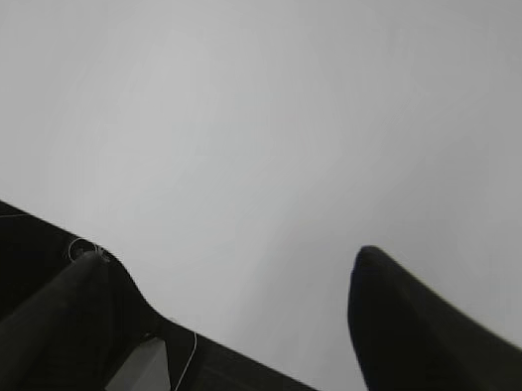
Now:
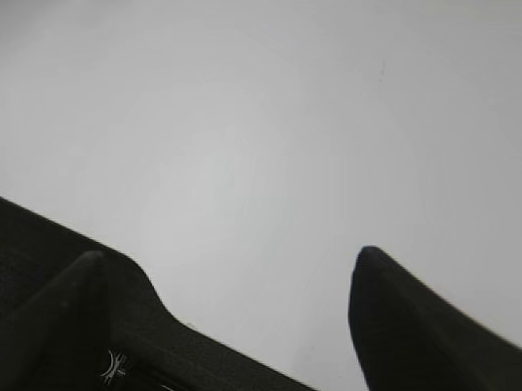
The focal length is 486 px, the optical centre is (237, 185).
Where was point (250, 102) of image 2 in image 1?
[237, 72]
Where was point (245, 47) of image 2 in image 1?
out of view
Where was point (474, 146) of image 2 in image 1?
[479, 135]
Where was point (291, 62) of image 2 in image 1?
[286, 19]
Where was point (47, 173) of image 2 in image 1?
[8, 155]
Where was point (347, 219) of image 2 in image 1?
[336, 216]
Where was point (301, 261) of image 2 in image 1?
[285, 259]
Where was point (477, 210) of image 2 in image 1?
[470, 209]
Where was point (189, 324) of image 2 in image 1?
[172, 320]
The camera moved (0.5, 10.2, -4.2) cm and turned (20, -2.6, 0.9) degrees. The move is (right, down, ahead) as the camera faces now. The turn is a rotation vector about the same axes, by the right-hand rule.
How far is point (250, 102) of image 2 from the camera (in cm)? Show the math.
Match in image 1: (237, 72)
Lens distortion: small
With the camera's turn undone = (237, 72) rotated by (-20, 2.6, -0.9) degrees = (259, 244)
Disparity in y = 244 - 102 = 142 px
Pixels from centre = 244 - 185 = 59 px
Depth = (focal length * move down - pixels from centre * move ahead) / disparity = (486 * 10.2 - 59 * (-4.2)) / 142 = (4957.2 - (-247.8)) / 142 = 5205 / 142 = 36.7 cm
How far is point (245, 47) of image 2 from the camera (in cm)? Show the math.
Match in image 1: out of view, so can't triangulate
Estimated depth ~ 38.6 cm
